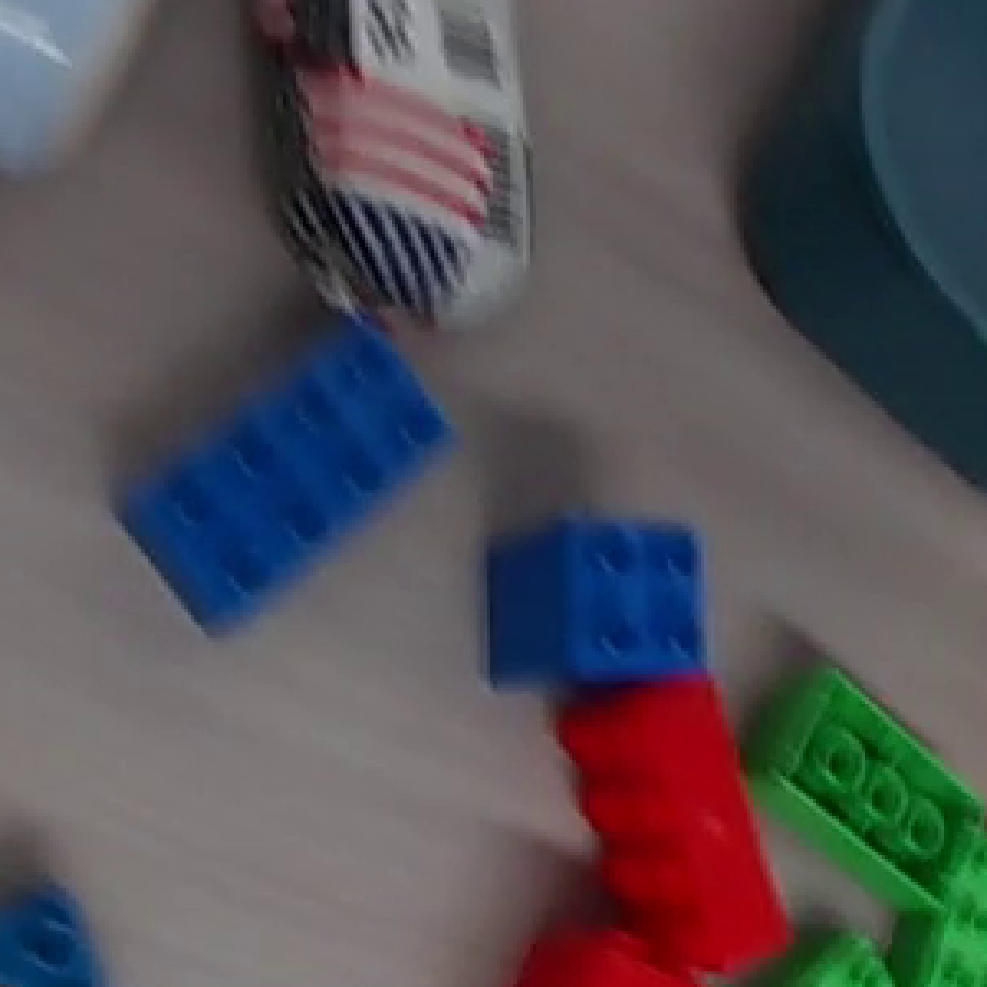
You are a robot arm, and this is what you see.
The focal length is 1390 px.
Which side of the green lego at x=873, y=801, left or right, should a spoon go if it must sit between the green lego at x=873, y=801 and the blue square brick at x=590, y=600 in the picture?
Left.
Suppose the picture is drawn on a screen starting at its bottom row. Which shows up first, the blue square brick at x=590, y=600 or the green lego at x=873, y=801?
The green lego.
Counting the red lego at x=666, y=801 and the green lego at x=873, y=801, how many lie further left in the image than the green lego at x=873, y=801: none or one?
One.
